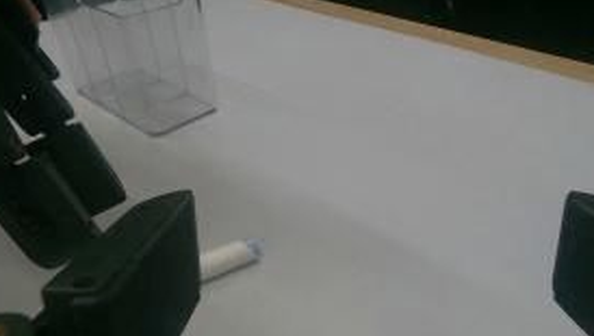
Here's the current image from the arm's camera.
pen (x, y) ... (228,259)
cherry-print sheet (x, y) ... not in view
